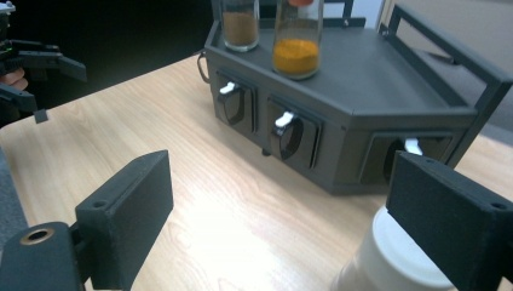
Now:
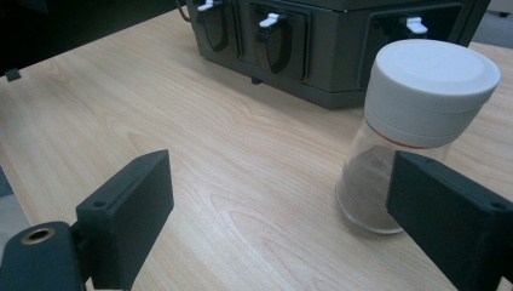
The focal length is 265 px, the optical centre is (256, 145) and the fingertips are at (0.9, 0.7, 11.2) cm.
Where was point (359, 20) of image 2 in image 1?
[364, 136]
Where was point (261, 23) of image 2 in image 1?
[277, 122]
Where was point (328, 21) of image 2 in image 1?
[336, 133]
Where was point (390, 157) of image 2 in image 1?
out of view
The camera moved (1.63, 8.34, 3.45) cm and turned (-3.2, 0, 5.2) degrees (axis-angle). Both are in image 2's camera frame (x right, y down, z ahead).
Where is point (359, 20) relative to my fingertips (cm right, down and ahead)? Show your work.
Match in image 1: (364, 136)
Lens distortion: small
Corrected for the turn = (364, 136) rotated by (3.2, 0, -5.2) degrees = (363, 111)
Shift in y = 111 - 20 = 91 px
Pixels from centre = 111 - 145 = -34 px
Depth = (focal length * move down - pixels from centre * move ahead) / shift = (265 * 8.34 - (-34) * 3.45) / 91 = (2210.1 - (-117.3)) / 91 = 2327.4 / 91 = 25.6 cm
Right of the camera ~ 10.1 cm
Down from the camera ~ -12.3 cm
Offset = (right, down, depth) - fingertips = (10.1, -12.3, 25.6) - (0.9, 0.7, 11.2) = (9.2, -13.0, 14.4) cm
Between the fingers? no
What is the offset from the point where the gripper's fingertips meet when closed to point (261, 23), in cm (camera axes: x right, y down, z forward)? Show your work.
Match in image 1: (277, 122)
Lens distortion: small
Corrected for the turn = (277, 122) rotated by (3.2, 0, -5.2) degrees = (274, 105)
Shift in y = 105 - 23 = 82 px
Pixels from centre = 105 - 145 = -40 px
Depth = (focal length * move down - pixels from centre * move ahead) / shift = (265 * 8.34 - (-40) * 3.45) / 82 = (2210.1 - (-138)) / 82 = 2348.1 / 82 = 28.6 cm
Right of the camera = (x - centre x) * depth / focal length = (261 - 256) * 28.6 / 265 = 0.5 cm
Down from the camera = (y - centre y) * depth / focal length = (23 - 145) * 28.6 / 265 = -13.2 cm
Offset = (right, down, depth) - fingertips = (0.5, -13.2, 28.6) - (0.9, 0.7, 11.2) = (-0.4, -13.9, 17.4) cm
Between the fingers? no
